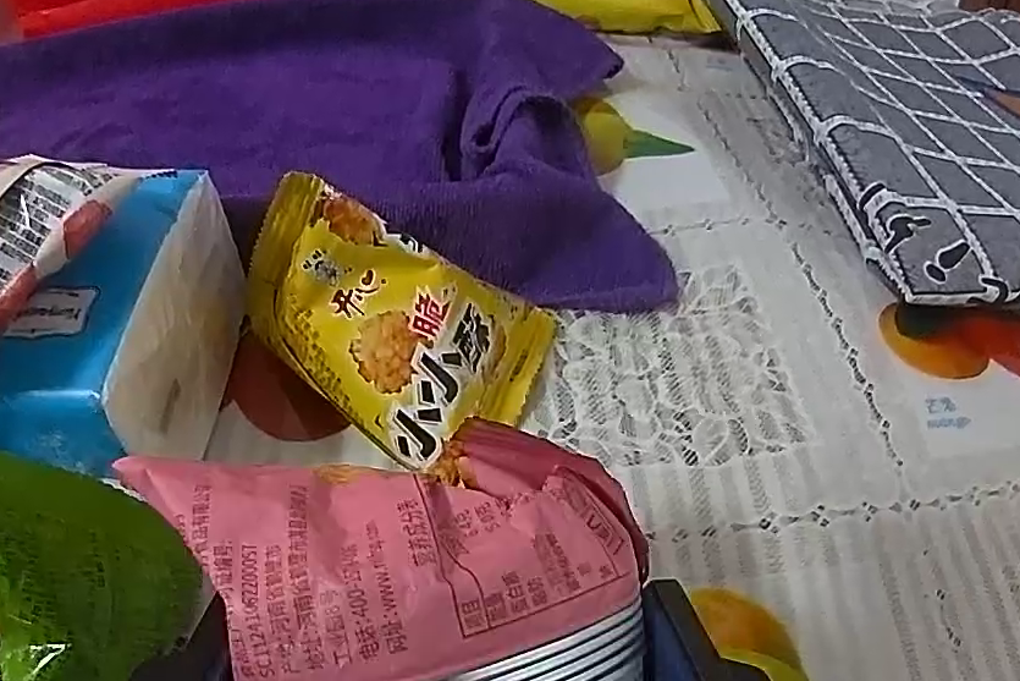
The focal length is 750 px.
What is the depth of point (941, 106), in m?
0.293
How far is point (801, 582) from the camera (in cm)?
16.4
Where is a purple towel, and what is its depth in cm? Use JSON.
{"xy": [420, 100], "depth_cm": 30.7}
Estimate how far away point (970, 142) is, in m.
0.267
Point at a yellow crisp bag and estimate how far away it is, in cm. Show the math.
Pixel: (420, 349)
Edge pixels: (252, 256), (520, 415)
Span in the image = sqrt((520 - 252)^2 + (415 - 256)^2) = 312 px
Physical span: about 8.1 cm
Distance = focal length * physical span / span in the image = 750 * 8.1 / 312 = 19.5 cm
